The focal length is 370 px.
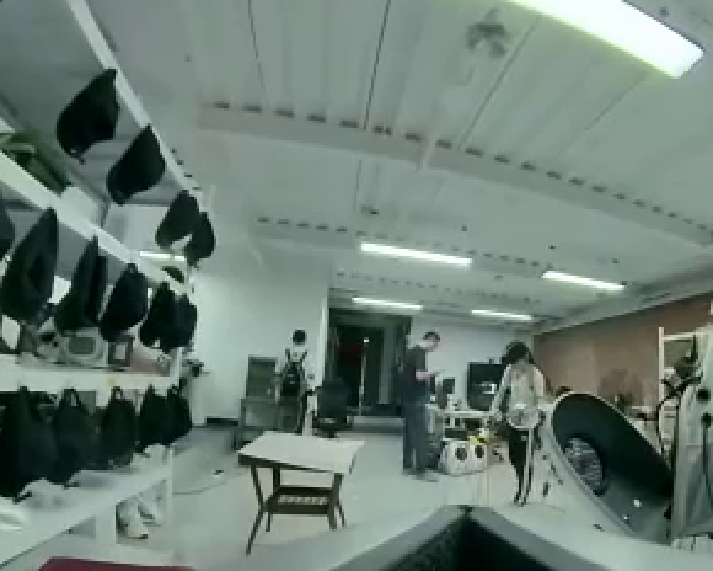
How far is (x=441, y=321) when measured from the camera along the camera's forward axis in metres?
5.233

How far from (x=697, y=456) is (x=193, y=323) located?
1888mm

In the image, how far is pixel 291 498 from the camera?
7.174 feet

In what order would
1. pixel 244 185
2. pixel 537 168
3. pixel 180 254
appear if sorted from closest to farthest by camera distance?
pixel 180 254, pixel 537 168, pixel 244 185

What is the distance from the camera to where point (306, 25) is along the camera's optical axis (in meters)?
1.973

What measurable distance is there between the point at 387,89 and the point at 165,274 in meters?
1.740

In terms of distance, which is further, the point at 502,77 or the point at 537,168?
the point at 537,168

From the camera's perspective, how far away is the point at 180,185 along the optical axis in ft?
5.375

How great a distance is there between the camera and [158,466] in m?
1.633

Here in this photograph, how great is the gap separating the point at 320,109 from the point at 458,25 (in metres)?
1.195

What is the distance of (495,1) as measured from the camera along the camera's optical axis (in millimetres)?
1556

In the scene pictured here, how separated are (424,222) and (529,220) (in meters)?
1.186

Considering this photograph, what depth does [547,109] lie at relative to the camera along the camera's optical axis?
2165 millimetres

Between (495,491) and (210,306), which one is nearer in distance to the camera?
(495,491)

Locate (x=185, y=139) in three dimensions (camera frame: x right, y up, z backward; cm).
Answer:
(-132.2, 110.3, -281.7)

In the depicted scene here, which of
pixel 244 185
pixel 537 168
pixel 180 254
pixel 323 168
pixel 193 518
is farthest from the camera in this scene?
pixel 244 185

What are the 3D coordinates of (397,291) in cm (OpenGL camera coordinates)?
(53.5, -7.9, -502.9)

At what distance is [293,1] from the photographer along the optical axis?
1.820 metres

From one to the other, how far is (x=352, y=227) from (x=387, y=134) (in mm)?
1891

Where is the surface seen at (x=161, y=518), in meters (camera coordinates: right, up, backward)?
(-1.043, -1.109, -1.661)

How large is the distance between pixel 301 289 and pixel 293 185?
161.8cm

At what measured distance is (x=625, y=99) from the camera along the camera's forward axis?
72.48 inches

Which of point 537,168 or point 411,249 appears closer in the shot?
point 537,168
